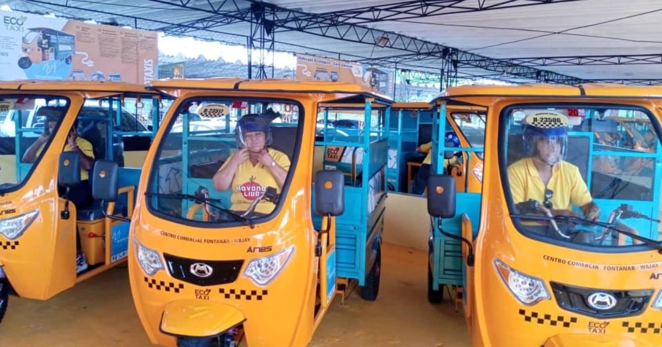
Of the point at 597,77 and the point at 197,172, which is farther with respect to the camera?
the point at 597,77

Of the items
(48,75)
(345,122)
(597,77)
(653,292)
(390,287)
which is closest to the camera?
(653,292)

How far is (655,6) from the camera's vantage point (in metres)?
9.43

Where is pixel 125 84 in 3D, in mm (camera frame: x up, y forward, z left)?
(699, 4008, 1613)

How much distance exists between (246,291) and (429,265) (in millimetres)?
2259

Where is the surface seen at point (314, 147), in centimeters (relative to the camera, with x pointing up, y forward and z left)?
(15, 296, 10)

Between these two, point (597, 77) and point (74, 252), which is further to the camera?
point (597, 77)

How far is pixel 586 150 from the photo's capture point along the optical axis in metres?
2.93

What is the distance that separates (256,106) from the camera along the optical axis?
3.21 meters

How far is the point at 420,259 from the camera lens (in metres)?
5.96

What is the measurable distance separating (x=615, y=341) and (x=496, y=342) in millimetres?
547

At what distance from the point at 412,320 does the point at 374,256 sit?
0.60m

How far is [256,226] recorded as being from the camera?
2.69 metres

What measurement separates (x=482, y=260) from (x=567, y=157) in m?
0.76

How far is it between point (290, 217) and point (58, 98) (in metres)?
2.12

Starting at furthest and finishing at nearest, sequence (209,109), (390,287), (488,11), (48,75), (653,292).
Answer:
(488,11) → (48,75) → (390,287) → (209,109) → (653,292)

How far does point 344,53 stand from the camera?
1986 centimetres

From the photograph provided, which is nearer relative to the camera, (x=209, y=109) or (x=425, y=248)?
(x=209, y=109)

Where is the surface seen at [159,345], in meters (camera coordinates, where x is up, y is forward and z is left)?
(-1.16, 3.42, 1.15)

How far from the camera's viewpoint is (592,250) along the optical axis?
2.48 meters

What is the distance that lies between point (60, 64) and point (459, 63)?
50.7ft

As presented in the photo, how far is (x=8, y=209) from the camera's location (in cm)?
336

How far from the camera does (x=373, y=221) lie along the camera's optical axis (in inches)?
164
